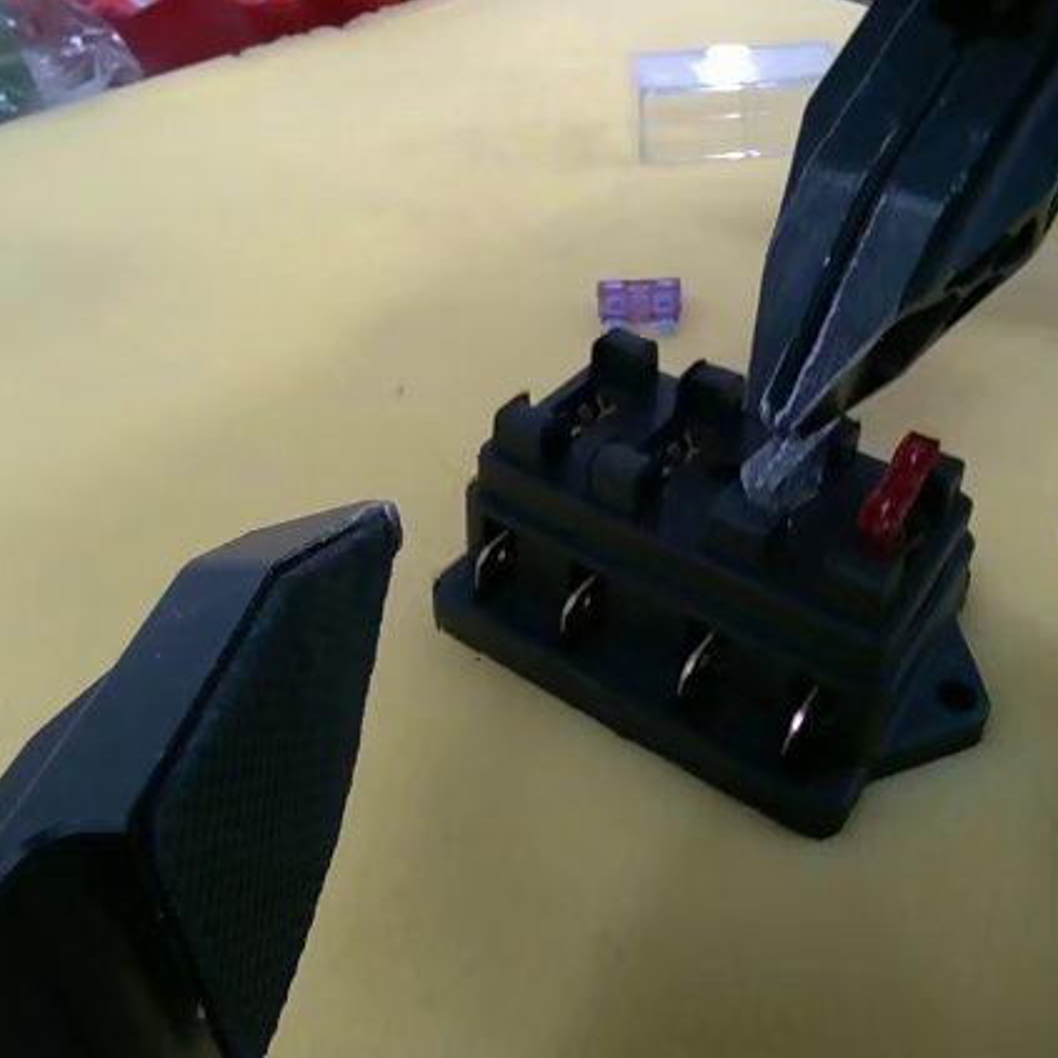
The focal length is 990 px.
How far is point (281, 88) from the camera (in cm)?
39.1
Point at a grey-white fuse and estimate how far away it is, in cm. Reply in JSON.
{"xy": [789, 471], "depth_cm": 12.3}
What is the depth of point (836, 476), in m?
0.13
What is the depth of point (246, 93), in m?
0.39
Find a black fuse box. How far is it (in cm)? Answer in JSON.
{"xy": [666, 636], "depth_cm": 13.1}
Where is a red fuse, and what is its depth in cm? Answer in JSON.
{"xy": [904, 491], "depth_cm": 11.8}
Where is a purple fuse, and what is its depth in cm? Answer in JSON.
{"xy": [641, 306], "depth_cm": 22.4}
